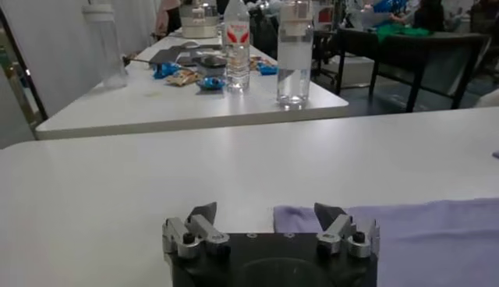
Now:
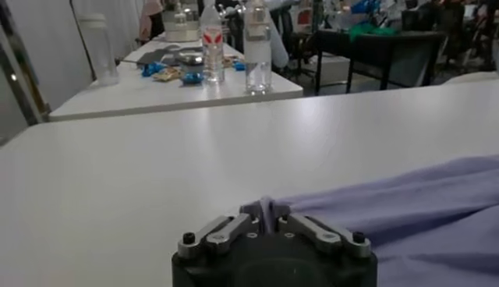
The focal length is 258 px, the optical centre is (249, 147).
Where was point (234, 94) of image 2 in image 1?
[262, 108]
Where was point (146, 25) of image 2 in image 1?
[164, 20]
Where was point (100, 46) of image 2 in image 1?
[106, 43]
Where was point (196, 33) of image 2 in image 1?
[214, 30]
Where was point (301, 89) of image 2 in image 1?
[345, 104]
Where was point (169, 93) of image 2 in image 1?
[184, 103]
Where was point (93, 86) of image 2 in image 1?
[97, 89]
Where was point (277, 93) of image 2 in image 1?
[316, 109]
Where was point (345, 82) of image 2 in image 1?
[367, 84]
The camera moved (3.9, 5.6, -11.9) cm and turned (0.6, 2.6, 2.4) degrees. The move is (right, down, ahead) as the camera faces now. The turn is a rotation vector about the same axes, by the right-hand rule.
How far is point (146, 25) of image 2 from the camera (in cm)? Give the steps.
Match in image 1: (164, 20)
Lens distortion: small
Without the rotation = (164, 20) rotated by (-0.6, -2.6, -2.4) degrees = (146, 25)
Disparity in x = 146 - 146 = 0 px, too small to triangulate
Depth ≈ 404.2 cm
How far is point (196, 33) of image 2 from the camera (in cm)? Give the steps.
Match in image 1: (214, 30)
Lens distortion: small
Without the rotation = (214, 30) rotated by (-0.6, -2.6, -2.4) degrees = (197, 34)
Disparity in x = 197 - 196 = 1 px, too small to triangulate
Depth ≈ 201.0 cm
